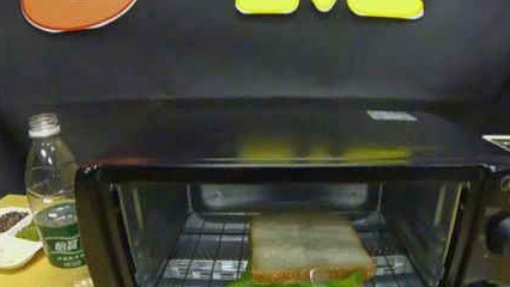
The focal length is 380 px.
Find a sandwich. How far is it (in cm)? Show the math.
Pixel: (313, 264)
Edge pixels: (249, 257), (370, 257)
Span in the image = 370 - 249 = 121 px
Real span: about 9.4 cm
Distance = focal length * real span / span in the image = 380 * 9.4 / 121 = 29.5 cm
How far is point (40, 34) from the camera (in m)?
0.519
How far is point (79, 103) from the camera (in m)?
0.572
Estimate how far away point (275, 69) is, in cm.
59.5
